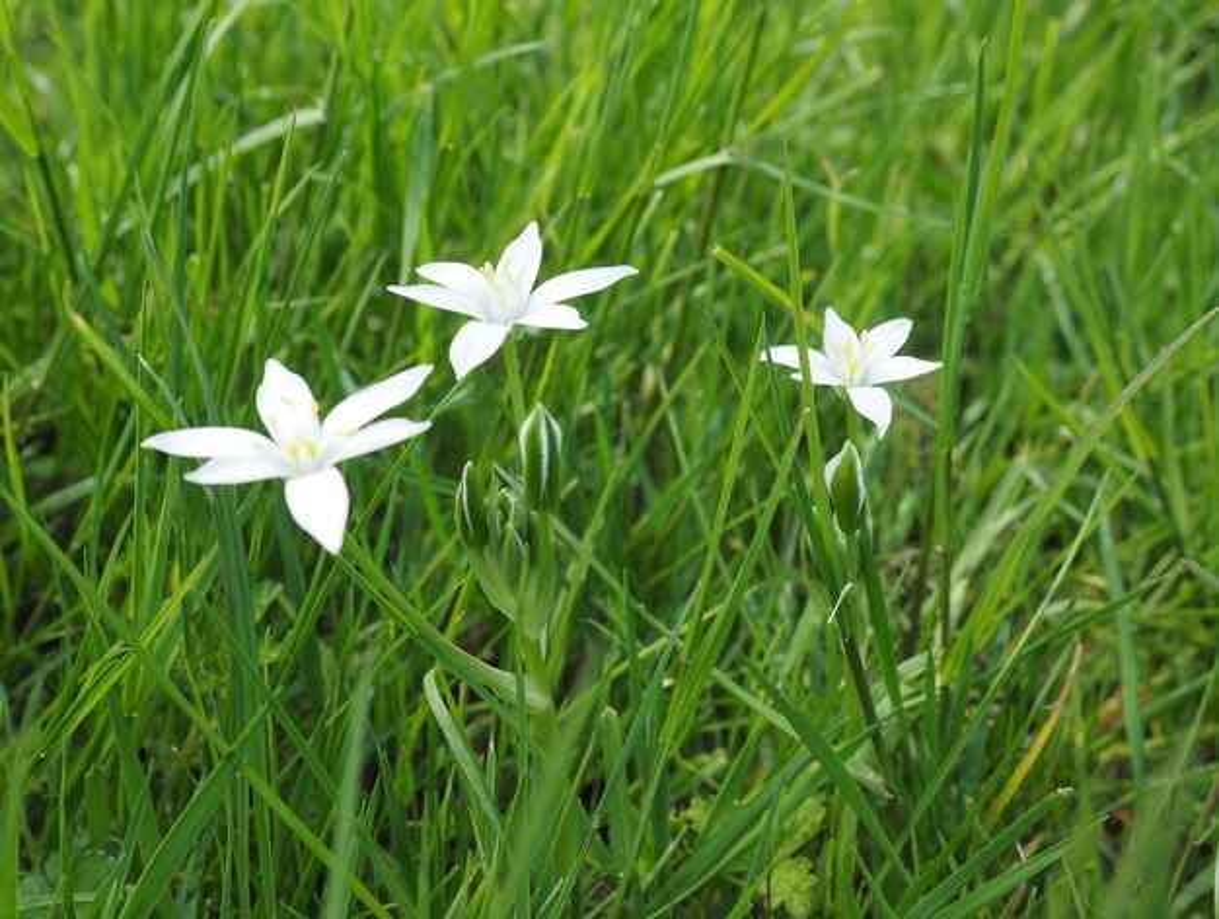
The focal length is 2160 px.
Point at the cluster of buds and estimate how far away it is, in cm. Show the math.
Position in the image: (517, 528)
Opposite edges: (511, 620), (538, 405)
Size in the image = sqrt((538 - 511)**2 + (620 - 405)**2) = 217 px
Physical size ~ 3.2 cm
Depth = focal length * physical size / size in the image = 2160 * 3.2 / 217 = 31.9 cm
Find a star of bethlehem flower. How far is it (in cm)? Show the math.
Position in the image: (300, 444)
Opposite edges: (143, 444), (429, 421)
Size in the image = sqrt((429 - 143)**2 + (444 - 421)**2) = 287 px
Physical size ~ 3.9 cm
Depth = focal length * physical size / size in the image = 2160 * 3.9 / 287 = 29.4 cm
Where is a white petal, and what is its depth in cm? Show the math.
Position in the image: (209, 442)
Opposite edges: (141, 444), (273, 442)
Size in the image = sqrt((273 - 141)**2 + (444 - 442)**2) = 132 px
Physical size ~ 1.8 cm
Depth = focal length * physical size / size in the image = 2160 * 1.8 / 132 = 29.5 cm
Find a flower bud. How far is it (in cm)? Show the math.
Position in the image: (542, 458)
Opposite edges: (540, 404), (544, 511)
Size in the image = sqrt((544 - 540)**2 + (511 - 404)**2) = 107 px
Physical size ~ 1.5 cm
Depth = focal length * physical size / size in the image = 2160 * 1.5 / 107 = 30.3 cm
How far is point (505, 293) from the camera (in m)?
0.318
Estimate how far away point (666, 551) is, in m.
0.426
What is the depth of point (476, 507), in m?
0.312
